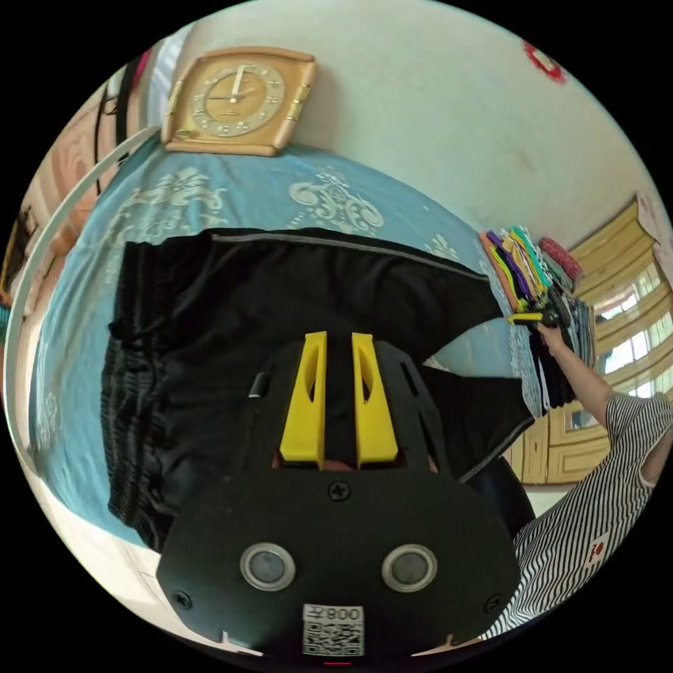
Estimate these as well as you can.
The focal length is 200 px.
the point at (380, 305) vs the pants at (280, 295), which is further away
The point at (380, 305).
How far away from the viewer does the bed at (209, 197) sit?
About 22.9cm.
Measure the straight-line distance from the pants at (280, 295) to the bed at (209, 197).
About 23.1cm.
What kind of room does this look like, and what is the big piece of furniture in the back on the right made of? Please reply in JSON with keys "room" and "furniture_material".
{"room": "bedroom", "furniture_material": "light wood or wood-look"}
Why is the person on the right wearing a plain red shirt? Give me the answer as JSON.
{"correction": "The shirt isn't plain red; it has black and white stripes."}
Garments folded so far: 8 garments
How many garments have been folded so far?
So far, 8 garments have been folded.
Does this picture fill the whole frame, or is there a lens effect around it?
It's a circular fisheye view with curved distortion and black corners around it.
